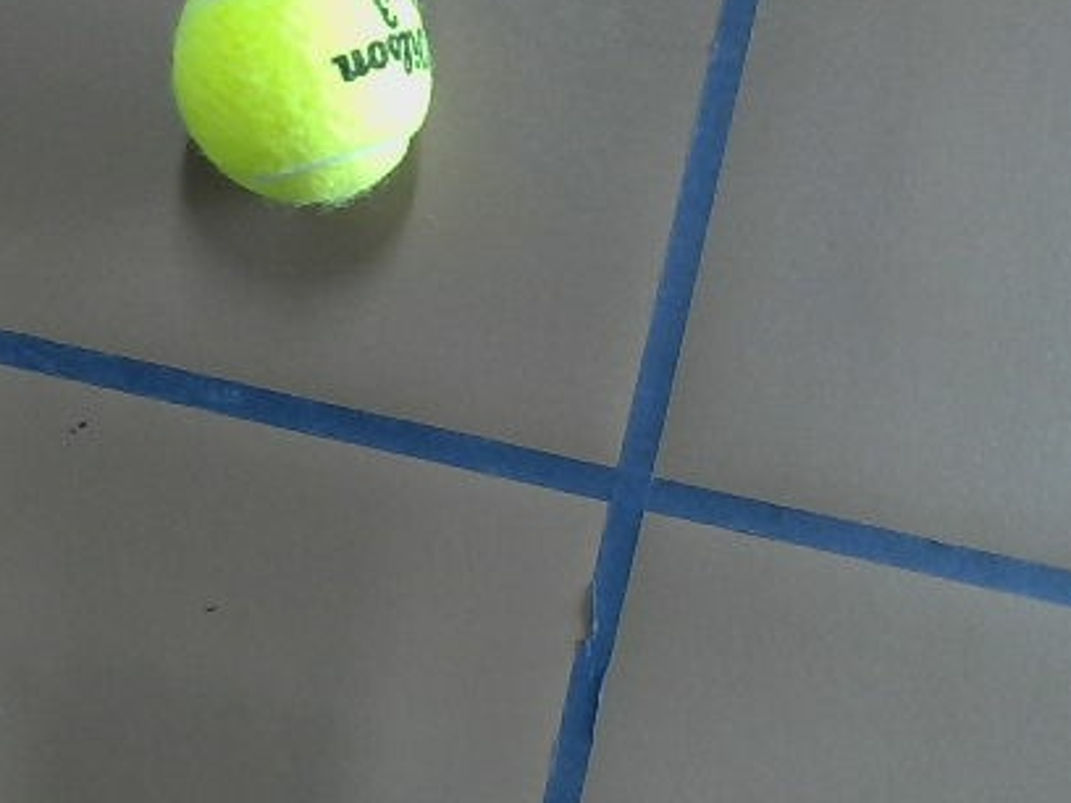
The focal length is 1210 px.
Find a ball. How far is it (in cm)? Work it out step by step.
Location: (300, 69)
Endpoints: (183, 9), (418, 126)
Size in pixels = √((418 − 183)² + (126 − 9)²) = 263 px
Actual size ≈ 6.6 cm
Distance = focal length × actual size / size in pixels = 1210 × 6.6 / 263 = 30.4 cm
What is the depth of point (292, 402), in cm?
35.2
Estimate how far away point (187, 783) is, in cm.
34.7
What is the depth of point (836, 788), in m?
0.344
